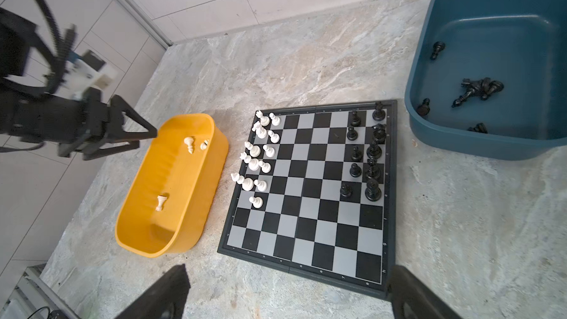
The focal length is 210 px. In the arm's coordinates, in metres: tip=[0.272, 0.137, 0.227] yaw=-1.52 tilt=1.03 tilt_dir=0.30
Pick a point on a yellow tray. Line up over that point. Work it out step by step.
Yellow tray: at (178, 175)
Going straight down, the gripper lands at: (348, 281)
Error right in the picture ≈ -0.340 m
Error up in the picture ≈ 0.198 m
Picture right, in the arm's axes = (cos(yaw), sin(yaw)) = (cos(-1.52), sin(-1.52)) = (0.051, -0.999)
Picture up, in the arm's axes = (-sin(yaw), cos(yaw)) = (0.999, 0.051)
Move = error right · picture right + error up · picture up = -0.340 · (0.051, -0.999) + 0.198 · (0.999, 0.051) = (0.180, 0.350) m
Goal = tip + move = (0.272, 0.137) + (0.180, 0.350) = (0.452, 0.487) m
Length of the move = √(0.180² + 0.350²) = 0.394 m
Lined up already (within 0.02 m)? 0.394 ≥ 0.02, so no
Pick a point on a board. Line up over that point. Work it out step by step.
Board: at (319, 235)
Going straight down, the gripper lands at: (348, 281)
Error right in the picture ≈ -0.030 m
Error up in the picture ≈ 0.052 m
Picture right, in the arm's axes = (cos(yaw), sin(yaw)) = (cos(-1.52), sin(-1.52)) = (0.051, -0.999)
Picture up, in the arm's axes = (-sin(yaw), cos(yaw)) = (0.999, 0.051)
Move = error right · picture right + error up · picture up = -0.030 · (0.051, -0.999) + 0.052 · (0.999, 0.051) = (0.050, 0.033) m
Goal = tip + move = (0.272, 0.137) + (0.050, 0.033) = (0.322, 0.170) m
Length of the move = √(0.050² + 0.033²) = 0.060 m
Lined up already (within 0.02 m)? 0.060 ≥ 0.02, so no
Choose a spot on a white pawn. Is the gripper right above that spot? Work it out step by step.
White pawn: at (260, 184)
Going straight down, the gripper lands at: (348, 281)
Error right in the picture ≈ -0.116 m
Error up in the picture ≈ 0.128 m
Picture right, in the arm's axes = (cos(yaw), sin(yaw)) = (cos(-1.52), sin(-1.52)) = (0.051, -0.999)
Picture up, in the arm's axes = (-sin(yaw), cos(yaw)) = (0.999, 0.051)
Move = error right · picture right + error up · picture up = -0.116 · (0.051, -0.999) + 0.128 · (0.999, 0.051) = (0.122, 0.122) m
Goal = tip + move = (0.272, 0.137) + (0.122, 0.122) = (0.394, 0.259) m
Length of the move = √(0.122² + 0.122²) = 0.173 m
Lined up (within 0.02 m)? 0.173 ≥ 0.02, so no
